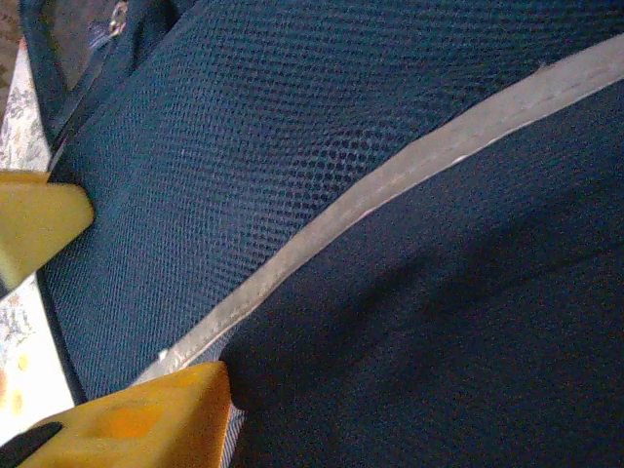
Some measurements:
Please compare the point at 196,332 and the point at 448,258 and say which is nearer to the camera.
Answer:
point at 448,258
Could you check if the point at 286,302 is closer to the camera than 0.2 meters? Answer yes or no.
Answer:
yes
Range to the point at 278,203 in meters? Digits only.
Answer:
0.097
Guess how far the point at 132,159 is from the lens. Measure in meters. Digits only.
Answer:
0.135
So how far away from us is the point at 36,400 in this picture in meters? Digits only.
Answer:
0.345
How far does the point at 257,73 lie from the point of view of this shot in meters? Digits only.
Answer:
0.103
